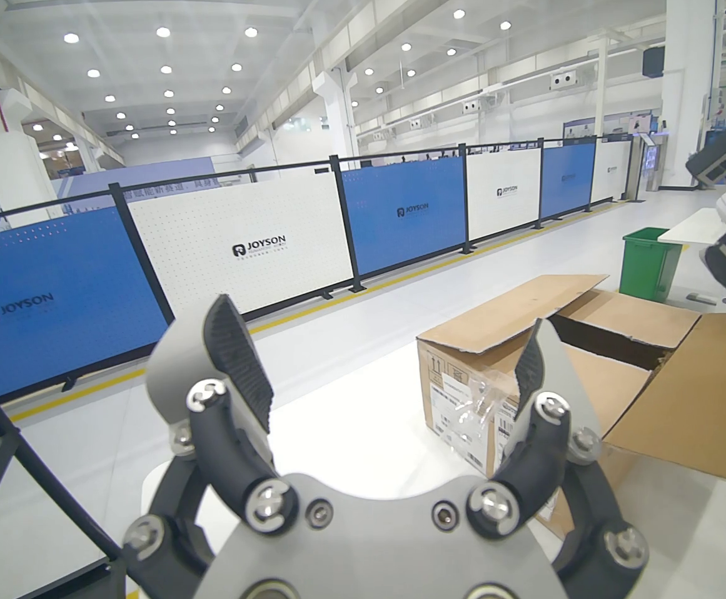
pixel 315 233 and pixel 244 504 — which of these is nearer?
pixel 244 504

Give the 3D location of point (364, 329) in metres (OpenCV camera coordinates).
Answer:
(0.013, 0.212, 2.090)

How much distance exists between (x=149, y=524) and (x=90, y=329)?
8.257 feet

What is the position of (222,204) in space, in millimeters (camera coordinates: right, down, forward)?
(-968, -656, 2094)

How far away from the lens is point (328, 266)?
2590 mm

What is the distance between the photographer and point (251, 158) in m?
6.979

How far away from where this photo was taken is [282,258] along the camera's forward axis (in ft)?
7.840

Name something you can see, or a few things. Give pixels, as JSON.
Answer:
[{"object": "clear pouch", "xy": [473, 398]}]

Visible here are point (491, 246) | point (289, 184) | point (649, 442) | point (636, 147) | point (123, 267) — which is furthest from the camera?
point (636, 147)

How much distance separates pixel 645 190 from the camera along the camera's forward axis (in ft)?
14.601

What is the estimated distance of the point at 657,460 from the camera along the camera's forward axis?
0.334 m

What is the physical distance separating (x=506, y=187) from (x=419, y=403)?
11.452ft

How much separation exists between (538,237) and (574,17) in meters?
4.557

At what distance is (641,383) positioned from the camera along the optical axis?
25.6 cm

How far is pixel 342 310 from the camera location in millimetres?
2453

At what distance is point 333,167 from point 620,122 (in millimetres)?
5403

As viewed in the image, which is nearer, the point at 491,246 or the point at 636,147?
the point at 491,246

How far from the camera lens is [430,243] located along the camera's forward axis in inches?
119.08
